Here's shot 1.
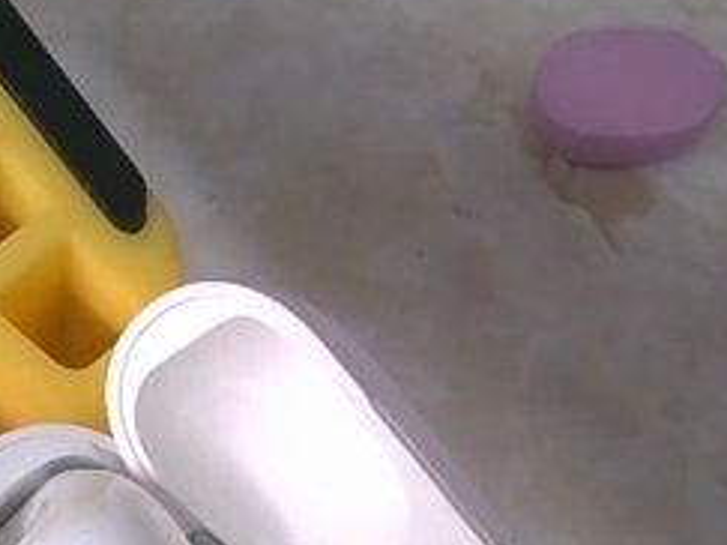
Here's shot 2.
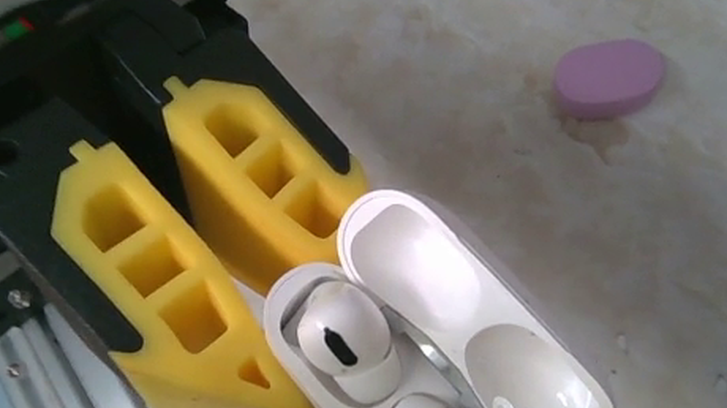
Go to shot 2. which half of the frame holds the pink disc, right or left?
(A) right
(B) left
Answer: A
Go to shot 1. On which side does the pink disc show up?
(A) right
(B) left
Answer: A
